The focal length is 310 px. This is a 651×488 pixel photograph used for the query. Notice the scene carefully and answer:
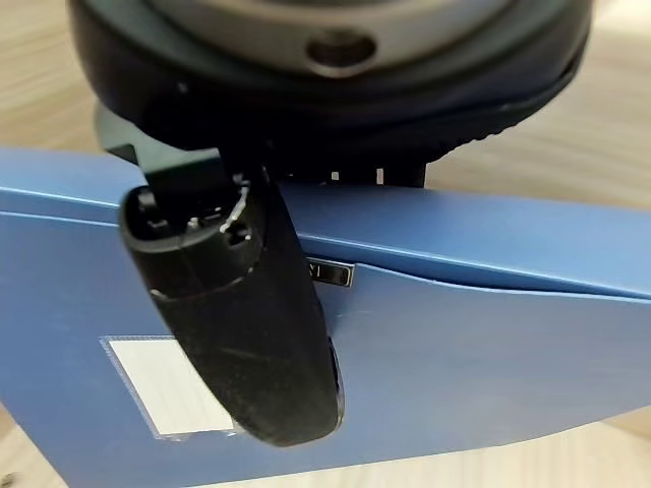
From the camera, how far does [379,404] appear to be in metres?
0.129

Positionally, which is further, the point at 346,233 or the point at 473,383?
the point at 473,383

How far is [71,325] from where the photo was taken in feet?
0.363

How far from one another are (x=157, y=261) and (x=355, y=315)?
0.187 ft

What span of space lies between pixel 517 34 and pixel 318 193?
56 mm

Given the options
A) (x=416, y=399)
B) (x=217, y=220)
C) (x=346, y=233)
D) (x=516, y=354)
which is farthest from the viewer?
(x=416, y=399)

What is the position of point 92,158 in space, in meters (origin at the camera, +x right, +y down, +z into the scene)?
(-0.067, -0.027, 0.089)

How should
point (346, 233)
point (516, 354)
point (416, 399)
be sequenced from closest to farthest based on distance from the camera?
1. point (346, 233)
2. point (516, 354)
3. point (416, 399)

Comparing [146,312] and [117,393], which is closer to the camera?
[146,312]

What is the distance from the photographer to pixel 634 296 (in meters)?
0.081

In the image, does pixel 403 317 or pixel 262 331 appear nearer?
pixel 262 331

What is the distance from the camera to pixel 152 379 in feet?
0.424

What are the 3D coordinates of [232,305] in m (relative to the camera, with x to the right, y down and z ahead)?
(-0.018, 0.010, 0.061)

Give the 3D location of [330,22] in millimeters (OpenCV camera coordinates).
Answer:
(1, -30, 41)

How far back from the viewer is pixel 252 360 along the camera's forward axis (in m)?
0.069

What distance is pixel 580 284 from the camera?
0.266 ft

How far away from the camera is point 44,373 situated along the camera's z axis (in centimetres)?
13.2

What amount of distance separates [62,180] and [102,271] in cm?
2.7

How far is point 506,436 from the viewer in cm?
13.3

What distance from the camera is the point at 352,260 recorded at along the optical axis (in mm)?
83

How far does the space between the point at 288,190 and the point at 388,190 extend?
29 mm

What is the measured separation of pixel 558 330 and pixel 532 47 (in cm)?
8.4

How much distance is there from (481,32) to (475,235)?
0.055m
